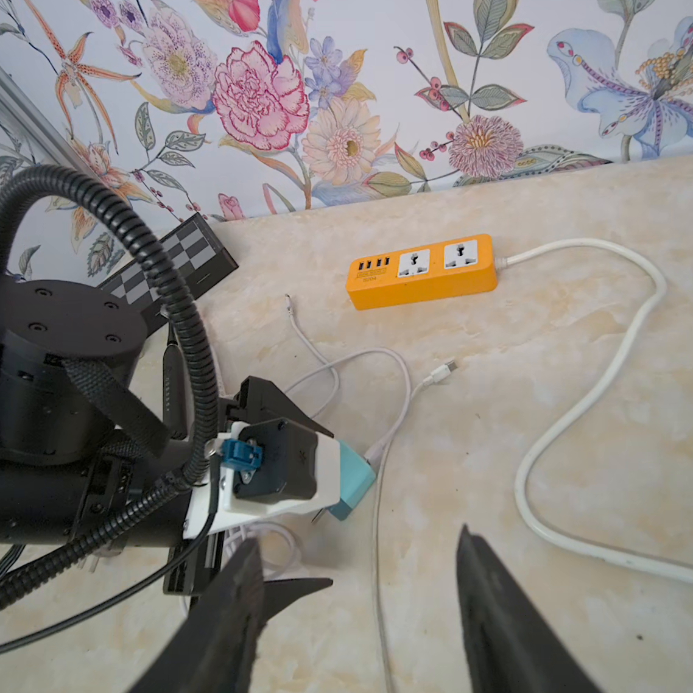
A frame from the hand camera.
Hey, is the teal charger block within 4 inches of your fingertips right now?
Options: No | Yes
No
